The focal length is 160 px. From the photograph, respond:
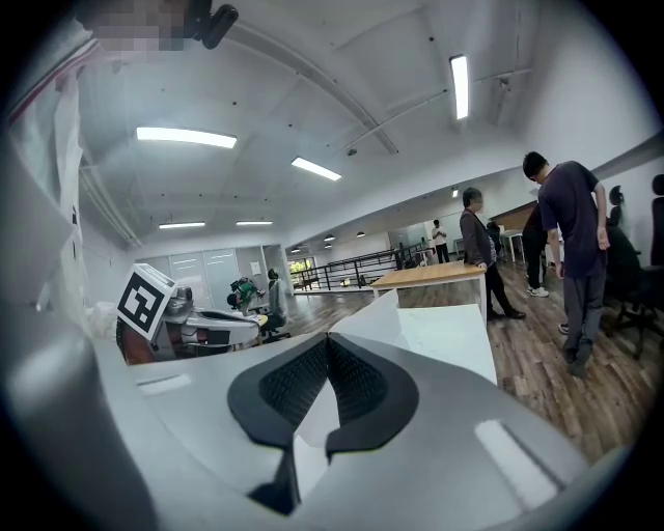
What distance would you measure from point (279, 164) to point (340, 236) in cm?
299.6

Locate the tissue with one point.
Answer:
(386, 320)

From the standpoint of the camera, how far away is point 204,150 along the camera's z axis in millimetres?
1909

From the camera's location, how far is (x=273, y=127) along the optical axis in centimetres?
196.3

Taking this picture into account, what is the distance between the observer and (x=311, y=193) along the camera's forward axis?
4.649 meters

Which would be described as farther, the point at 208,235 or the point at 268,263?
the point at 268,263

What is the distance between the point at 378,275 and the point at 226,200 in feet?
16.868

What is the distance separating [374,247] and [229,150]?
14.039ft

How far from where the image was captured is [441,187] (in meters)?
2.533

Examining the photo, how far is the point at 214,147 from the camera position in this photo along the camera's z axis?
193.8 cm

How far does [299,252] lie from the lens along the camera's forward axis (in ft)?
17.448

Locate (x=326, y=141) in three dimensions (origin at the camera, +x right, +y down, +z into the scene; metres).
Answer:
(-0.107, -2.261, 2.584)

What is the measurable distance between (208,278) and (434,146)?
6431 mm

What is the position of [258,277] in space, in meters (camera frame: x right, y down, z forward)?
(-2.469, 0.621, 4.974)

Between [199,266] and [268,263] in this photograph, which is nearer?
[199,266]

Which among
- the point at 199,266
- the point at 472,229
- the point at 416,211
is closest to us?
the point at 472,229

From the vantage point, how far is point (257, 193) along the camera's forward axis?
3.996m

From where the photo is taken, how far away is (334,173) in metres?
2.630
